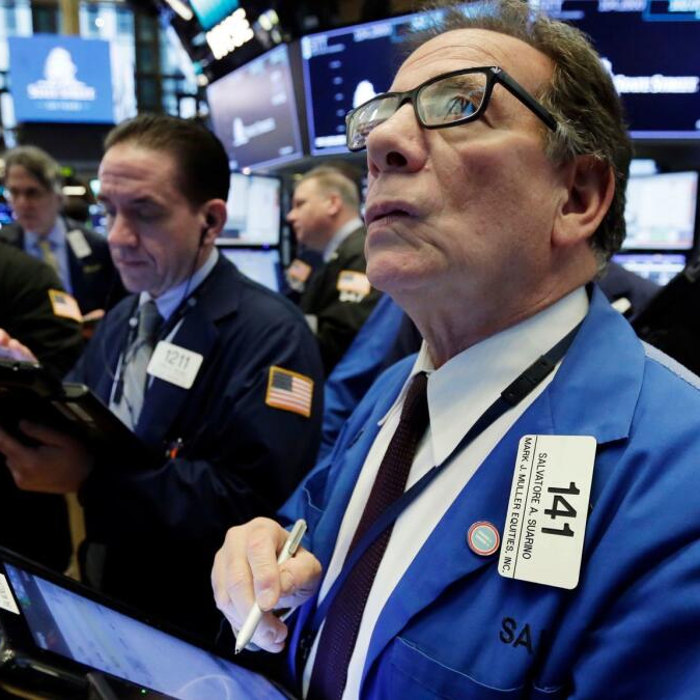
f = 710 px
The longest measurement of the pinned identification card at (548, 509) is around 9.7 cm.
